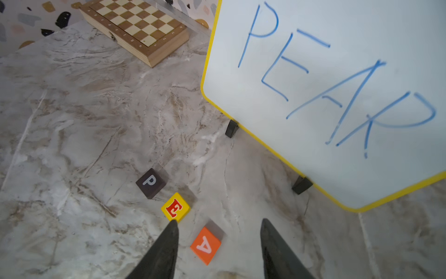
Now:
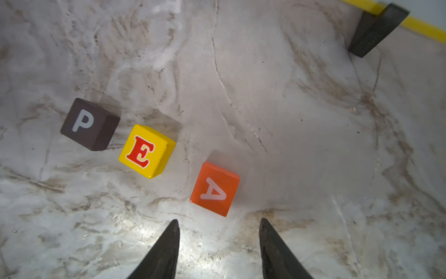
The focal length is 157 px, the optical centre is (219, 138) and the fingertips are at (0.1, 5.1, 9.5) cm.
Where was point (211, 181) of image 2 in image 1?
[205, 239]
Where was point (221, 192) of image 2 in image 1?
[208, 247]
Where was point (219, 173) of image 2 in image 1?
[210, 235]
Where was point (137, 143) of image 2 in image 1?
[174, 202]
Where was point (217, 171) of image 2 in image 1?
[209, 234]
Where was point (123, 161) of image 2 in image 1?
[163, 210]
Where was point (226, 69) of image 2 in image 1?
[229, 177]
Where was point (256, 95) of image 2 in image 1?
[241, 196]
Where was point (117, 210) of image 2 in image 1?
[142, 240]
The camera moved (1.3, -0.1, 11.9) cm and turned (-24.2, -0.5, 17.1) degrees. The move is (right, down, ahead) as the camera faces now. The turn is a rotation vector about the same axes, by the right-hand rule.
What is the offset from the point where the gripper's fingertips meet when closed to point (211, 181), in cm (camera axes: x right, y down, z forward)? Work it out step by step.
In image 1: (205, 239)
Lens distortion: small, but non-square pixels can throw off triangulation
Depth by eye ≈ 11.6 cm
Right of the camera ≈ -0.6 cm
Down from the camera ≈ 3.0 cm
From the fingertips = (right, down, depth) - fingertips = (-0.6, 3.0, 11.6) - (0.1, 5.1, 9.5) = (-0.7, -2.1, 2.1) cm
Between the fingers? no
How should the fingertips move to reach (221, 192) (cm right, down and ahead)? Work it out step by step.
In image 1: (208, 247)
Lens distortion: small, but non-square pixels can throw off triangulation
Depth by eye ≈ 11.5 cm
Right of the camera ≈ 0.1 cm
Down from the camera ≈ 3.7 cm
From the fingertips = (right, down, depth) - fingertips = (0.1, 3.7, 11.5) - (0.1, 5.1, 9.5) = (0.0, -1.4, 2.0) cm
Between the fingers? no
